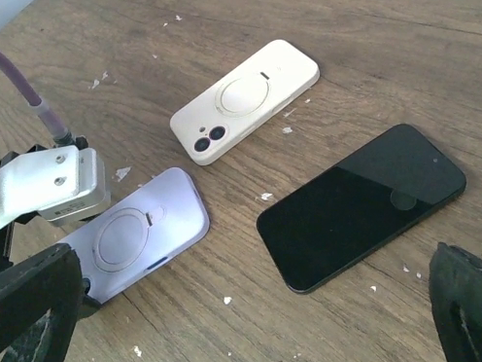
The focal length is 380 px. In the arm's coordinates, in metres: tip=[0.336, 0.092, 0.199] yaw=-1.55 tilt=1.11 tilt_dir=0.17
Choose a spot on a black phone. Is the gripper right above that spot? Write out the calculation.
Black phone: at (361, 204)
Spot straight below the gripper: (343, 358)
Offset right in the image ≈ 0.028 m
Offset up in the image ≈ 0.096 m
Image right, in the arm's axes = (cos(yaw), sin(yaw)) = (cos(-1.55), sin(-1.55)) = (0.021, -1.000)
Image up, in the arm's axes = (-sin(yaw), cos(yaw)) = (1.000, 0.021)
Move = offset right × image right + offset up × image up = 0.028 × (0.021, -1.000) + 0.096 × (1.000, 0.021) = (0.097, -0.026) m
Target = tip + move = (0.336, 0.092) + (0.097, -0.026) = (0.433, 0.066) m
Length of the move = √(0.097² + (-0.026)²) = 0.100 m
Lined up (within 0.02 m)? 0.100 ≥ 0.02, so no
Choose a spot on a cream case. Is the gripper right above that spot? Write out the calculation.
Cream case: at (244, 99)
Spot straight below the gripper: (343, 358)
Offset right in the image ≈ -0.062 m
Offset up in the image ≈ 0.219 m
Image right, in the arm's axes = (cos(yaw), sin(yaw)) = (cos(-1.55), sin(-1.55)) = (0.021, -1.000)
Image up, in the arm's axes = (-sin(yaw), cos(yaw)) = (1.000, 0.021)
Move = offset right × image right + offset up × image up = -0.062 × (0.021, -1.000) + 0.219 × (1.000, 0.021) = (0.218, 0.067) m
Target = tip + move = (0.336, 0.092) + (0.218, 0.067) = (0.554, 0.159) m
Length of the move = √(0.218² + 0.067²) = 0.228 m
Lined up (within 0.02 m)? 0.228 ≥ 0.02, so no
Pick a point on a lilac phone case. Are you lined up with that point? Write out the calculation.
Lilac phone case: at (135, 234)
Spot straight below the gripper: (343, 358)
Offset right in the image ≈ -0.161 m
Offset up in the image ≈ 0.096 m
Image right, in the arm's axes = (cos(yaw), sin(yaw)) = (cos(-1.55), sin(-1.55)) = (0.021, -1.000)
Image up, in the arm's axes = (-sin(yaw), cos(yaw)) = (1.000, 0.021)
Move = offset right × image right + offset up × image up = -0.161 × (0.021, -1.000) + 0.096 × (1.000, 0.021) = (0.093, 0.163) m
Target = tip + move = (0.336, 0.092) + (0.093, 0.163) = (0.429, 0.255) m
Length of the move = √(0.093² + 0.163²) = 0.188 m
Lined up (within 0.02 m)? 0.188 ≥ 0.02, so no
